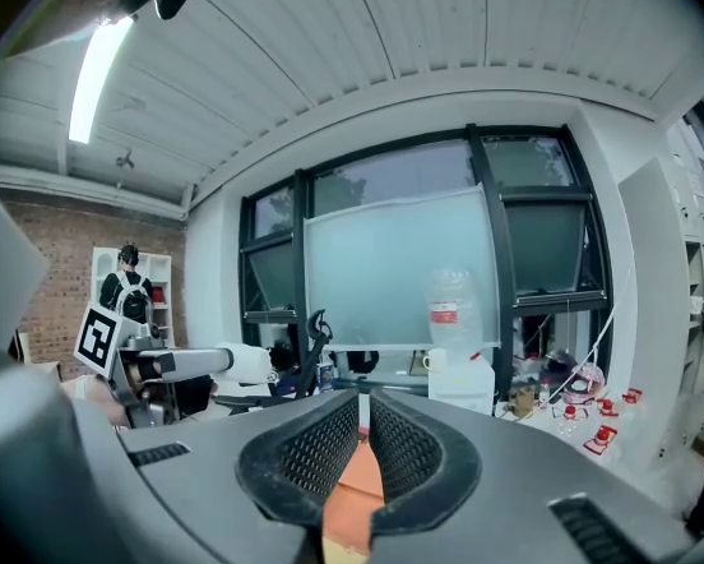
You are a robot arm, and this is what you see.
Q: distance between pixel (248, 206) and pixel (346, 291)?
[a] 170 centimetres
[b] 412 centimetres
[c] 640 centimetres
[d] 265 centimetres
[a]
Could you check which is nearer to the camera, pixel (248, 206) or pixel (346, 291)?
[a] pixel (248, 206)
[b] pixel (346, 291)
[b]
At what distance from the camera does pixel (323, 121) appear?
[a] 76 centimetres
[b] 253 centimetres
[c] 42 centimetres
[d] 139 centimetres
[d]
Of pixel (522, 392) and pixel (388, 244), which sits deeper in the scene?
[a] pixel (388, 244)
[b] pixel (522, 392)
[a]
Could you estimate how far pixel (520, 356) is from the camera?
[a] 67 centimetres
[b] 251 centimetres
[c] 130 centimetres
[c]
